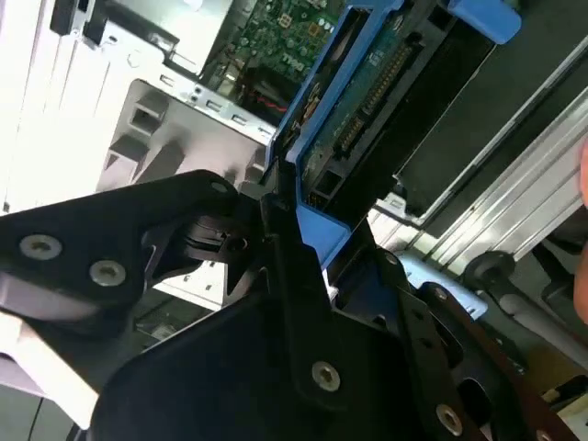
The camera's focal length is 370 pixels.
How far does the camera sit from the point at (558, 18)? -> 12 in.
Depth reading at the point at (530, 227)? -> Depth: 22 in.
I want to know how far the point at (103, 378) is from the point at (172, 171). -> Roughly 16 in in a straight line.
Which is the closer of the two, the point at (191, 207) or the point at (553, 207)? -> Looks like the point at (191, 207).
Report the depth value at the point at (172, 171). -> Approximately 17 in.
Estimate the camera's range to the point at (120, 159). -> I'd estimate 19 in.
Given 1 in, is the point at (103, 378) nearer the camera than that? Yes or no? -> no
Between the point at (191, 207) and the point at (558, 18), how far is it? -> 15 in or so.
